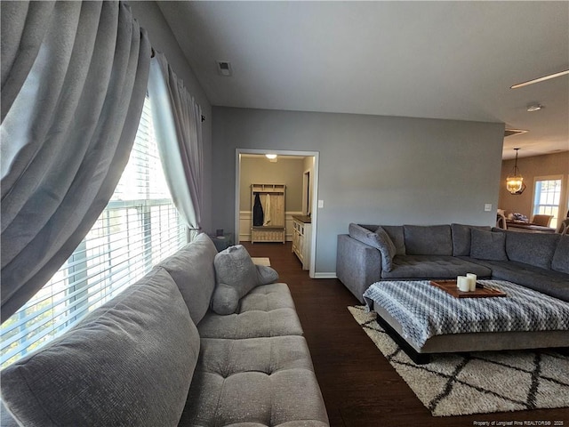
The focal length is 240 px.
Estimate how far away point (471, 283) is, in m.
2.088
